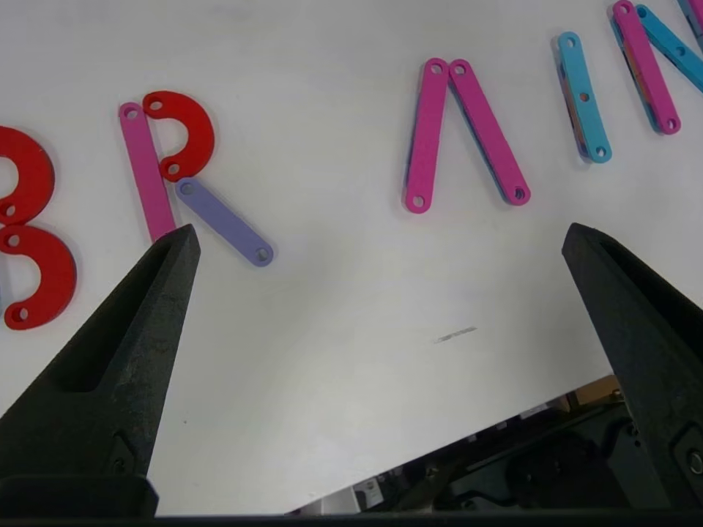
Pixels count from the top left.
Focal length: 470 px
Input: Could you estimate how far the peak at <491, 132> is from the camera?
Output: Its depth is about 38.4 cm.
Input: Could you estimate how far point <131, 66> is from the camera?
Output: Its depth is about 35.2 cm.
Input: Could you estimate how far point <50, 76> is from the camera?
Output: Its depth is about 34.1 cm.
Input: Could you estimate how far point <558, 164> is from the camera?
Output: Its depth is about 40.2 cm.
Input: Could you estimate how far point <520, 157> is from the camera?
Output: Its depth is about 39.6 cm.
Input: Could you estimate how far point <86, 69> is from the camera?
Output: Its depth is about 34.7 cm.
